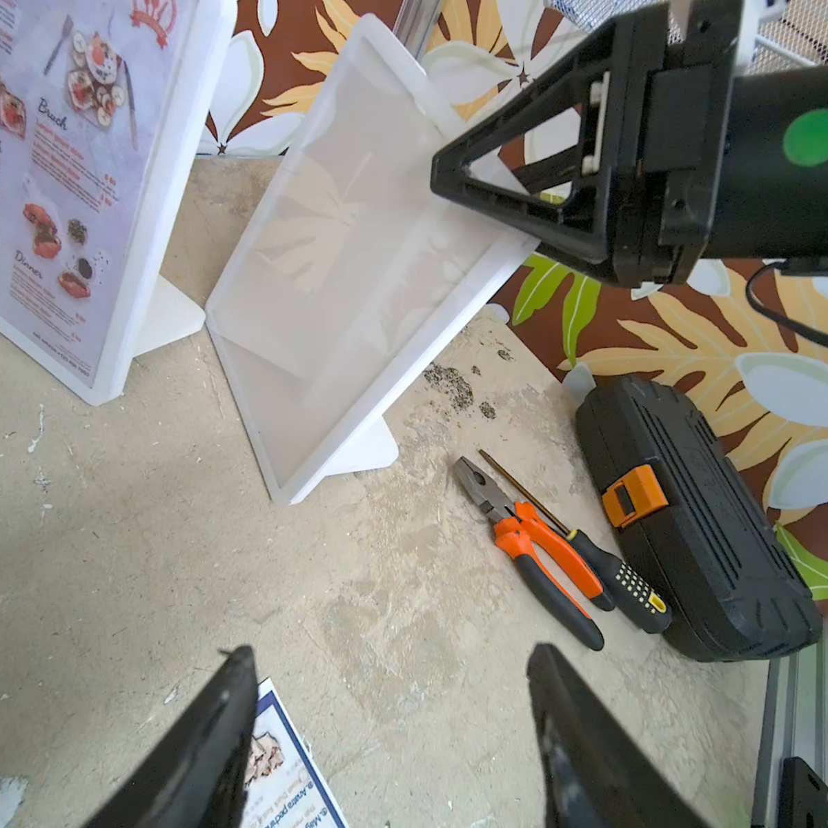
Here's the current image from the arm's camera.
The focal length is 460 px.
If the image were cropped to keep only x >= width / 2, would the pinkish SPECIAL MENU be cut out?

Yes.

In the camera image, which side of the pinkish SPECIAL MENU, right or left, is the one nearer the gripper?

Right.

